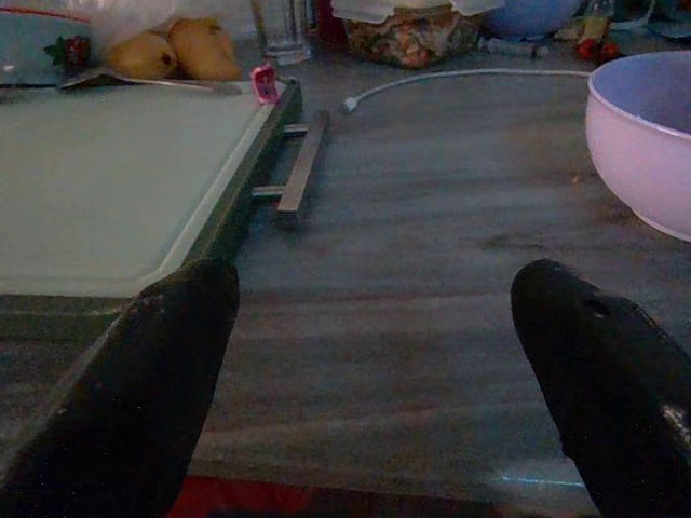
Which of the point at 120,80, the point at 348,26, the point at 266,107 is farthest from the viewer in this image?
the point at 348,26

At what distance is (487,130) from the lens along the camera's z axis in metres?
0.31

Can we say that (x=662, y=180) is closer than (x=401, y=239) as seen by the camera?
Yes

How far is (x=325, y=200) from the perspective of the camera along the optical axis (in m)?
0.25

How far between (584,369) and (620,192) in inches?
6.48

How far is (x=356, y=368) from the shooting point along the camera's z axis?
16.4 centimetres

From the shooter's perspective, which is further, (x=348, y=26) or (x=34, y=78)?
(x=348, y=26)

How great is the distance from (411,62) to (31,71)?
33.3cm

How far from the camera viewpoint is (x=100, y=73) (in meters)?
0.36

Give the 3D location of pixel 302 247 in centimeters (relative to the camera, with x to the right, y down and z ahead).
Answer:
(-2.3, -0.6, 22.0)

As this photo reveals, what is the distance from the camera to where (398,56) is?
1.422ft

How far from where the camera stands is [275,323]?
184 millimetres

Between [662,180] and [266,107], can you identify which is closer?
[662,180]

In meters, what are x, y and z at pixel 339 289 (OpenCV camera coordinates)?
(-0.004, 0.014, 0.197)

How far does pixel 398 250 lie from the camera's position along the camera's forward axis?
0.21m

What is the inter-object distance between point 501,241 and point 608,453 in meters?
0.16

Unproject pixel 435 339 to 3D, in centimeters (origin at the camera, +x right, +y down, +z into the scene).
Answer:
(3.4, 3.1, 17.2)

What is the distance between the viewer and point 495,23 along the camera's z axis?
1.616 feet

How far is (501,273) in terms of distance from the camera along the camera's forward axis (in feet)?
0.65

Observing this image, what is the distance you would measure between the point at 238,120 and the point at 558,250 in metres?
0.22

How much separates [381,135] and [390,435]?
0.739ft

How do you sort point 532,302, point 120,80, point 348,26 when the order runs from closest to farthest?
point 532,302 → point 120,80 → point 348,26

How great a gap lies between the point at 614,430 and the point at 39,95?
0.46 m
